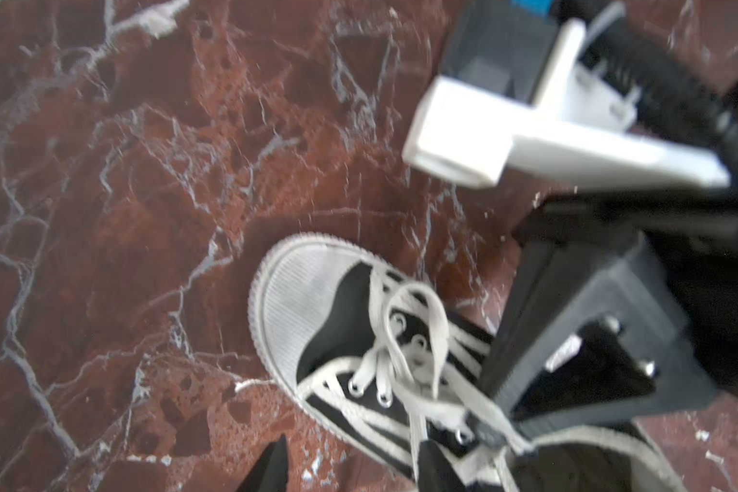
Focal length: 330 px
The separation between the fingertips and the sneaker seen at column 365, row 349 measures 86 mm.
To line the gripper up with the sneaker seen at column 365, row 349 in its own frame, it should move 9 mm to the right and 26 mm down.
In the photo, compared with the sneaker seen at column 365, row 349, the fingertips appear lower.
